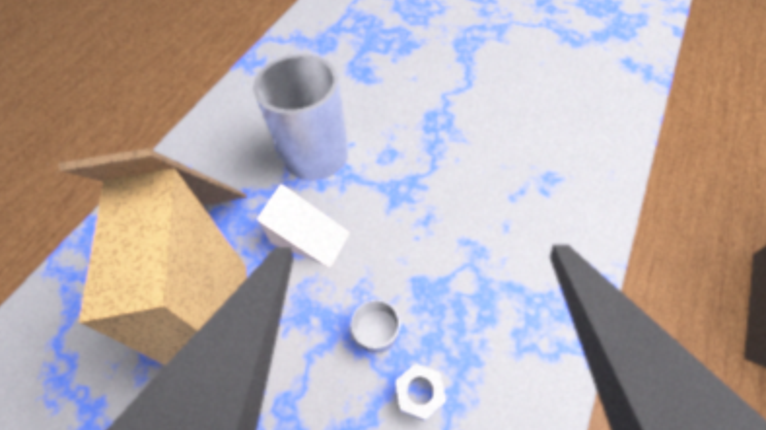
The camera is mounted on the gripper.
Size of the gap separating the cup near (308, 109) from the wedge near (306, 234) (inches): 1.7
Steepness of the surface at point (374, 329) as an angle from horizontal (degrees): 0
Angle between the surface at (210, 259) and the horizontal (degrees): 90
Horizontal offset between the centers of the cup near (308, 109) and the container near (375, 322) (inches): 9.2
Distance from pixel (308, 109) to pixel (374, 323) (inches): 8.5
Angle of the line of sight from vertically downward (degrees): 31
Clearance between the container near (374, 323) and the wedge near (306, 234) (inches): 2.6
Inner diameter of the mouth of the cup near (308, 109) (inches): 3.0
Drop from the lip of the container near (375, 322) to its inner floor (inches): 0.9
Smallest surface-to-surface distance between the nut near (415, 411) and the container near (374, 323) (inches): 1.1
